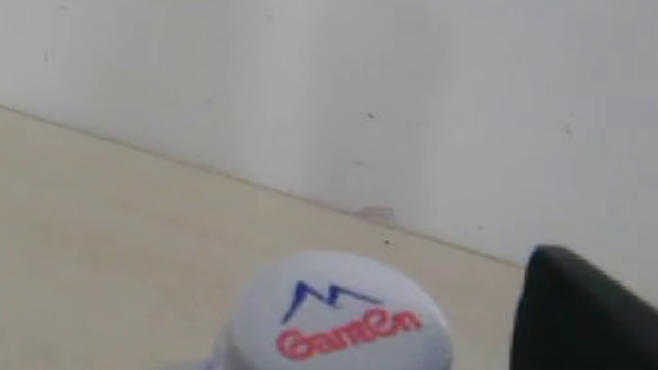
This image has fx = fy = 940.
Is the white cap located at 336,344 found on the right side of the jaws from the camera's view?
yes
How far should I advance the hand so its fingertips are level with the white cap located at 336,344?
~0.8 cm
